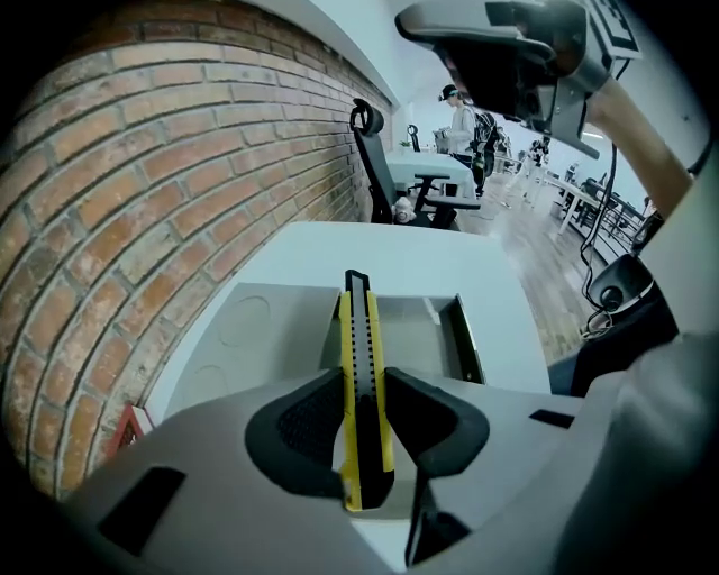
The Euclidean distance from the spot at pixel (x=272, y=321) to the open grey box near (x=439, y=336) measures 0.211 metres.
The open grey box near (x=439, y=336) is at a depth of 0.205 metres.
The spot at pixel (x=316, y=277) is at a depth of 0.302 metres.
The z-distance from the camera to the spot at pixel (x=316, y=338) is 0.170 metres.
